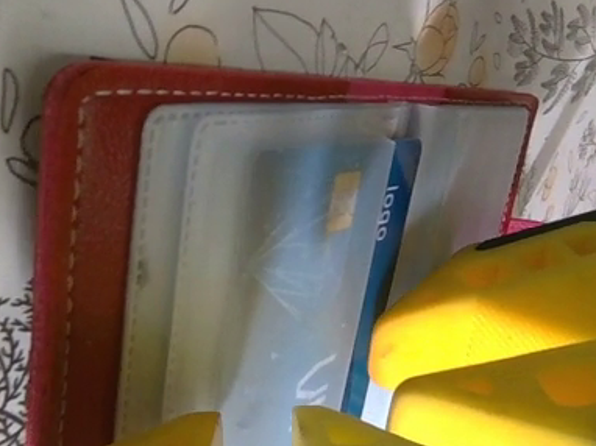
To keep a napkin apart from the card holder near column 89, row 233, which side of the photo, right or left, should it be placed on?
right
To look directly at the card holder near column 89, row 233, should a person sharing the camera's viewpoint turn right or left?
left
